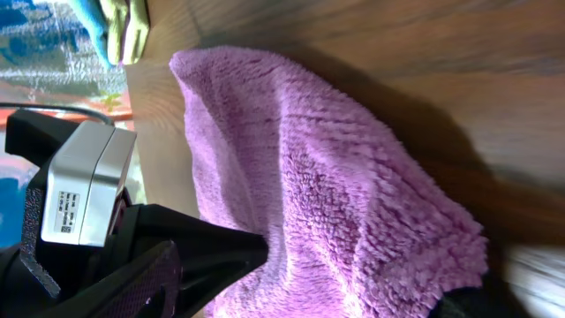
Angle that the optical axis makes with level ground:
31°
